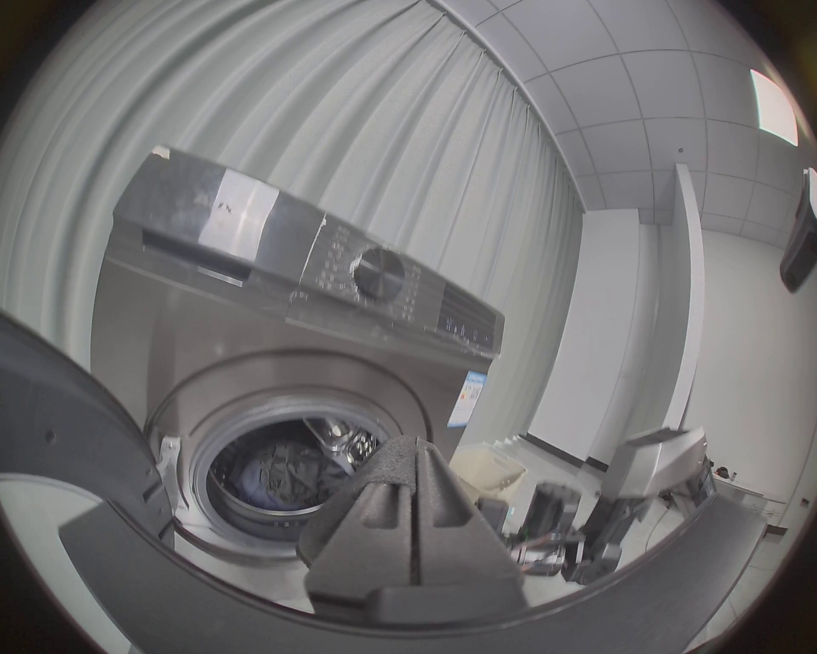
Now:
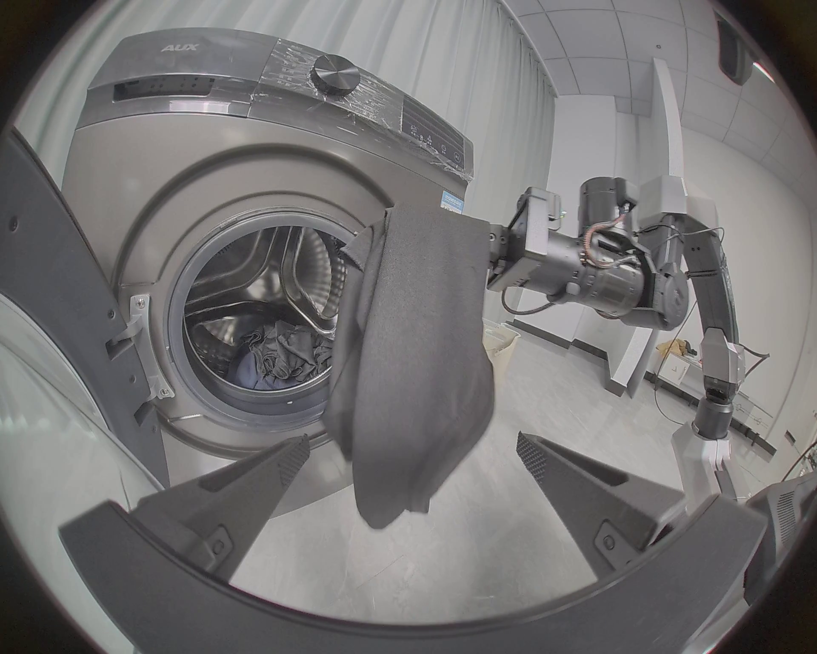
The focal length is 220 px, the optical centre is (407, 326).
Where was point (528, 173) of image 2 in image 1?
[553, 295]
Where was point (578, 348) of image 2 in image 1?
[591, 467]
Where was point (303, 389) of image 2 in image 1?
[299, 514]
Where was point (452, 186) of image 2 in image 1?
[478, 365]
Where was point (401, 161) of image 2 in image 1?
[432, 355]
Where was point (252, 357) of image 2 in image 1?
[258, 466]
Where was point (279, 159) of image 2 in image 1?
[315, 358]
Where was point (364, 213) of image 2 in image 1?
[390, 402]
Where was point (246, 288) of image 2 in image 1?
hidden
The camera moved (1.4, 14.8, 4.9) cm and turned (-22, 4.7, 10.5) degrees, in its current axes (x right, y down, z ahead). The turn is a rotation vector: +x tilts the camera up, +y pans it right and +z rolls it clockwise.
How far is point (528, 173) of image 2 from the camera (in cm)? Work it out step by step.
In image 1: (553, 295)
Lens distortion: too large to triangulate
Depth ≈ 155.3 cm
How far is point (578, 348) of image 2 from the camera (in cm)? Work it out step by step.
In image 1: (591, 467)
Lens distortion: too large to triangulate
Depth ≈ 211.5 cm
